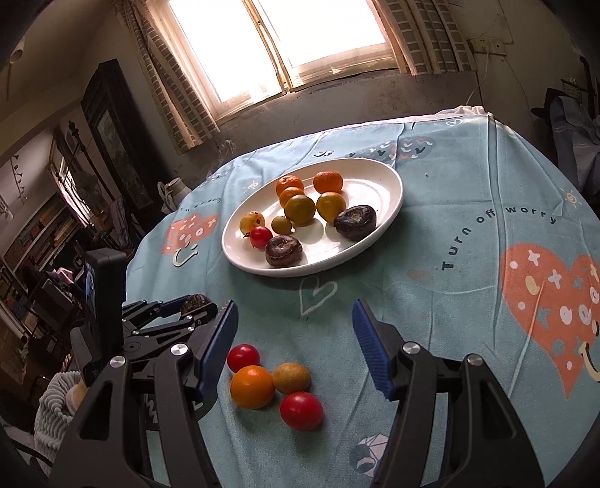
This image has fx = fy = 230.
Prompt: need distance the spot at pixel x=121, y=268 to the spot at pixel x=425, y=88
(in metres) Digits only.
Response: 1.177

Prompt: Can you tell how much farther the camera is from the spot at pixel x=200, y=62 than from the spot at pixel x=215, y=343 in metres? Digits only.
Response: 0.915

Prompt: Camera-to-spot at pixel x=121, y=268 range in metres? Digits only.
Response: 0.147

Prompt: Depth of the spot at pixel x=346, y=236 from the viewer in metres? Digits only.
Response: 0.250

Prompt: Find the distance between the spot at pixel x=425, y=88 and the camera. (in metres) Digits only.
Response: 0.742

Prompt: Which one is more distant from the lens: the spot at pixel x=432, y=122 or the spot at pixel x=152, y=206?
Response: spot at pixel x=152, y=206

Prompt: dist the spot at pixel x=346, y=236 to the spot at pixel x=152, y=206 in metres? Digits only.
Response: 1.784

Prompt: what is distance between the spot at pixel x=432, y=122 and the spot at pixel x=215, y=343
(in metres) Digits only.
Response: 0.604

